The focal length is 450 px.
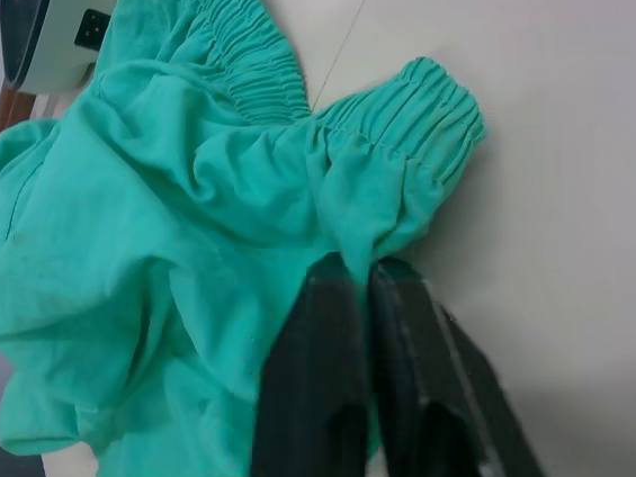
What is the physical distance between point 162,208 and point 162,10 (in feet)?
0.38

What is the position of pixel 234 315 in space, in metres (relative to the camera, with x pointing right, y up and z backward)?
(-0.019, -0.018, -0.102)

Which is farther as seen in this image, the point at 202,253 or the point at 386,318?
the point at 202,253

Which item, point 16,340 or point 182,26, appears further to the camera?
point 182,26

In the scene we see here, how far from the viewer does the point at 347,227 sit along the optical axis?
0.09 m

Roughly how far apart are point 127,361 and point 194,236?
0.169 feet

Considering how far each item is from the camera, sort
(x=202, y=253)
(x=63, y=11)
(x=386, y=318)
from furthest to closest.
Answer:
(x=63, y=11) > (x=202, y=253) > (x=386, y=318)

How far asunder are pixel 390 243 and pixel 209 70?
105 millimetres

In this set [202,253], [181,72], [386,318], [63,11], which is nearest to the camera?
[386,318]

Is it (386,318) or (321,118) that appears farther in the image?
(321,118)

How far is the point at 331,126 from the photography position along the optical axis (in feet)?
0.33

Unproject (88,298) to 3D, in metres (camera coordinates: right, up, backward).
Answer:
(-0.060, -0.016, -0.113)

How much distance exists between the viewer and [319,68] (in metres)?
0.17

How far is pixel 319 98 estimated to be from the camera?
0.17 meters

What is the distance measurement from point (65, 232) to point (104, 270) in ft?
0.06

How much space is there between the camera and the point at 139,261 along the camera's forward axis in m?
0.11

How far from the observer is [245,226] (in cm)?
11.3

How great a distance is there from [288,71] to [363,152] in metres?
0.07

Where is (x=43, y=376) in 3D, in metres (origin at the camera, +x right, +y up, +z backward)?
(-0.080, -0.040, -0.126)

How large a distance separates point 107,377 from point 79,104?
85 mm

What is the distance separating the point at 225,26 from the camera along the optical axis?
6.40 inches

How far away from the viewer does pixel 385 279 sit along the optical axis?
0.245 ft

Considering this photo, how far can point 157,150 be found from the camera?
0.12 meters
